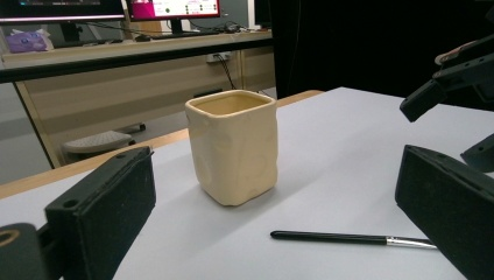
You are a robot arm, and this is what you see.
Operator: Depth estimate for the pen, please. (Unit: inches) Number only.
Robot: 9.3
Operator: I'd like the real length of the beige square cup, please. (Unit: inches) Number only.
Robot: 5.3
Operator: Is the beige square cup's width under 8 inches?
Robot: Yes.
Operator: What distance is the beige square cup from the camera at? (Unit: inches) Number only.
Robot: 9.1
